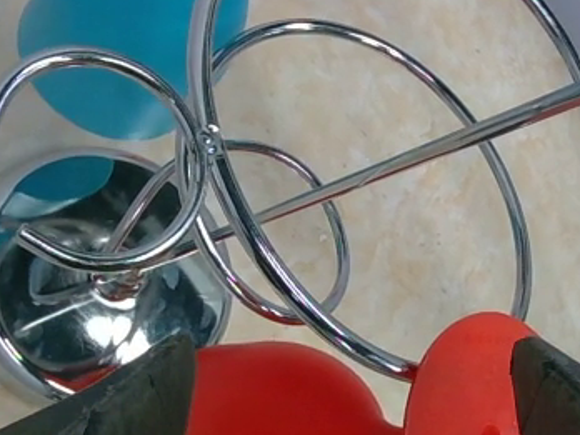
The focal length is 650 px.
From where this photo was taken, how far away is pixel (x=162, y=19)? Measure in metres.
Pixel (x=162, y=19) sits about 0.247 metres away.
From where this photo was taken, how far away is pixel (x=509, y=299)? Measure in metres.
Pixel (x=509, y=299) sits about 0.574 metres away.
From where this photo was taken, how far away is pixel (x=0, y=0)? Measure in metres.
Pixel (x=0, y=0) sits about 0.379 metres away.
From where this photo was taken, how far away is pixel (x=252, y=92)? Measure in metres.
Pixel (x=252, y=92) sits about 0.464 metres away.
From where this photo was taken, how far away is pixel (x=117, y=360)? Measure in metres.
Pixel (x=117, y=360) sits about 0.345 metres away.
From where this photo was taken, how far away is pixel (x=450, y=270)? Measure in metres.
Pixel (x=450, y=270) sits about 0.538 metres away.
